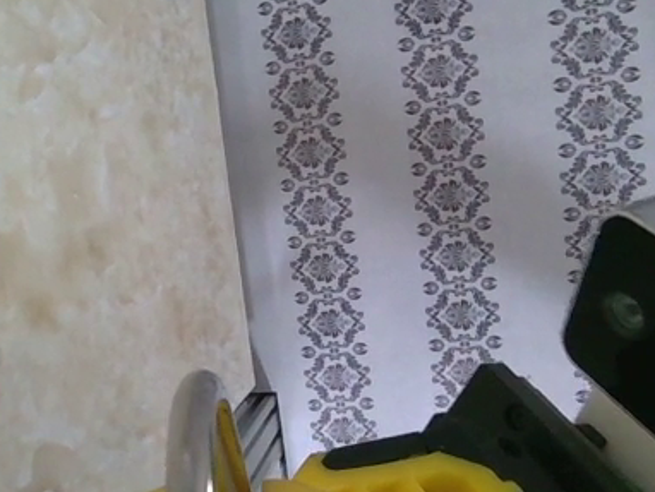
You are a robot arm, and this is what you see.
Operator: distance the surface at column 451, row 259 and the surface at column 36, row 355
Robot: Approximately 45.7 cm.
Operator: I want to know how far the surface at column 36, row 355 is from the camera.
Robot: 31.9 cm from the camera.
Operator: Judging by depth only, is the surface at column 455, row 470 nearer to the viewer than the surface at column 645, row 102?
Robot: Yes.
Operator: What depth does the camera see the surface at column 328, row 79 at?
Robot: The camera is 68.3 cm from the surface at column 328, row 79.
